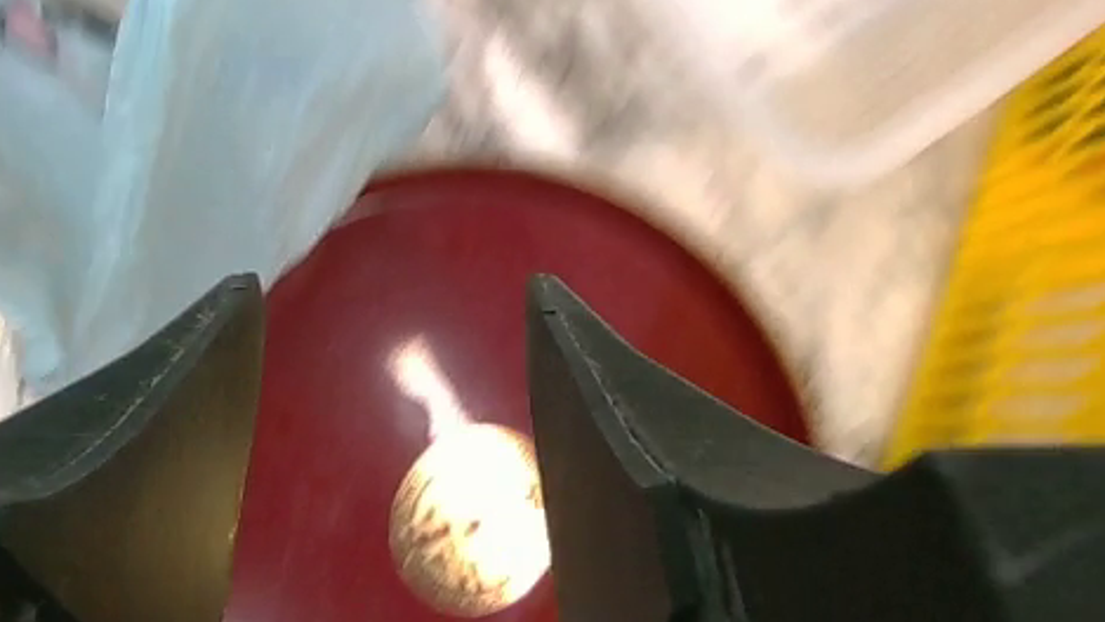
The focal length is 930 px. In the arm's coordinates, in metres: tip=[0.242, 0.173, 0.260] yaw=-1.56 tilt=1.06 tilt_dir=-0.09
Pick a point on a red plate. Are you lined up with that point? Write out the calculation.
Red plate: pixel (387, 616)
Where the gripper would land if it went straight down: (310, 328)
Offset right in the image ≈ 0.033 m
Offset up in the image ≈ -0.115 m
Image right, in the arm's axes = (cos(yaw), sin(yaw)) = (cos(-1.56), sin(-1.56)) = (0.011, -1.000)
Image up, in the arm's axes = (-sin(yaw), cos(yaw)) = (1.000, 0.011)
Move = offset right · image right + offset up · image up = 0.033 · (0.011, -1.000) + (-0.115) · (1.000, 0.011) = (-0.115, -0.034) m
New position = tip + move = (0.242, 0.173) + (-0.115, -0.034) = (0.127, 0.139) m
Length of the move = √((-0.115)² + (-0.034)²) = 0.120 m
Lined up (within 0.02 m)? 0.120 ≥ 0.02, so no
